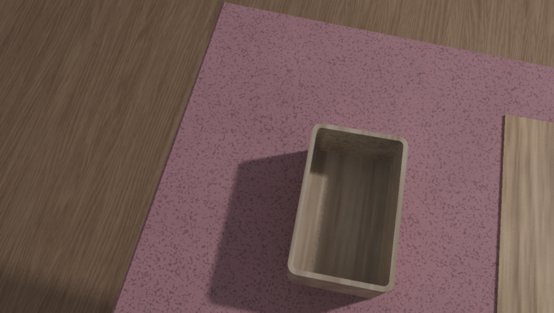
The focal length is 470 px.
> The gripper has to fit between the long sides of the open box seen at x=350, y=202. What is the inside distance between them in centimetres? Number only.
5.1
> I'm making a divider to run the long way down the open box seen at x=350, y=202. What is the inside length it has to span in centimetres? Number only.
8.5
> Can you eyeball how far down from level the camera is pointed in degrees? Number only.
69
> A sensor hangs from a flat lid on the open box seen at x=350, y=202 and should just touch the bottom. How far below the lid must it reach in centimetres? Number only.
3.7
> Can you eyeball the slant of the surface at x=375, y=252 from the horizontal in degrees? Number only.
0
